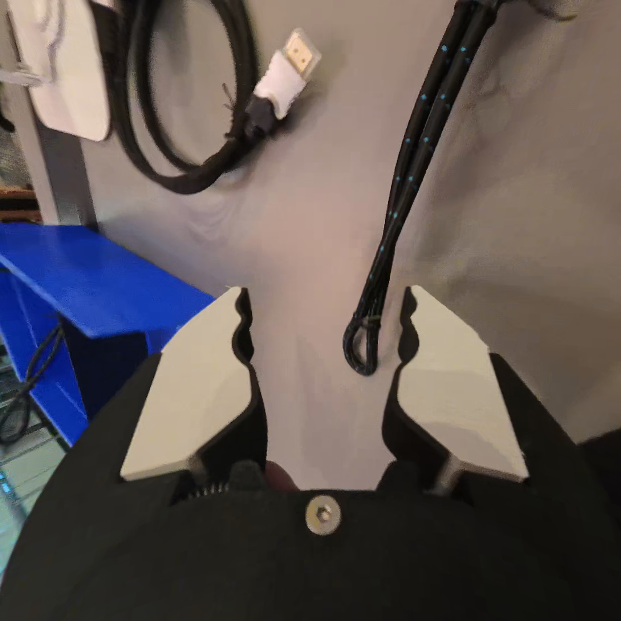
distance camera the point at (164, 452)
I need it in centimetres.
Approximately 6.4 centimetres.

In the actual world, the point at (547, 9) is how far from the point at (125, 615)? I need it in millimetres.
Approximately 191 millimetres.

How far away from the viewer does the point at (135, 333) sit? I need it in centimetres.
Approximately 35.1 centimetres.

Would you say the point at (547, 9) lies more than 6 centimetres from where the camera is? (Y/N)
Y.

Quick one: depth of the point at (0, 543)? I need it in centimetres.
Approximately 387.4 centimetres.

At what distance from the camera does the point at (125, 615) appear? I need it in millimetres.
Approximately 40 millimetres.

